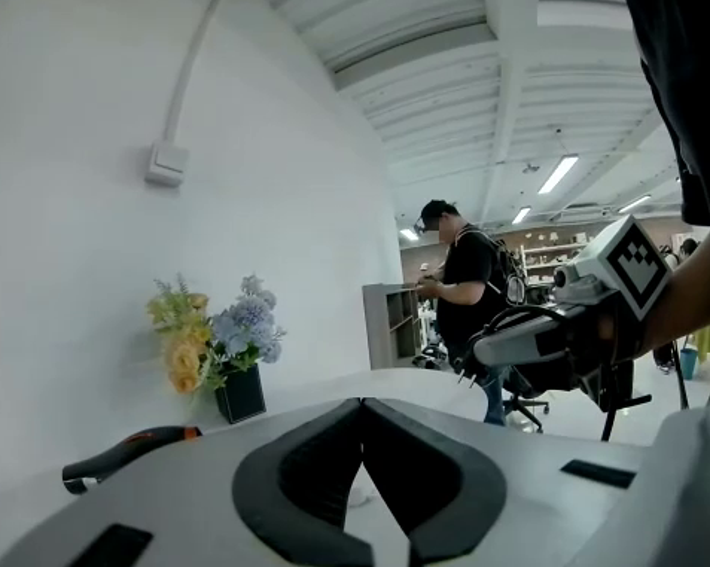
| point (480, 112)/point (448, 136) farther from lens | point (448, 136) |
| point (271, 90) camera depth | 0.8 meters |
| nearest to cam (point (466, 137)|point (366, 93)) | point (366, 93) |
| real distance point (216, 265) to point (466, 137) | 2.9 meters |
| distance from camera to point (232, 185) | 0.6 meters |
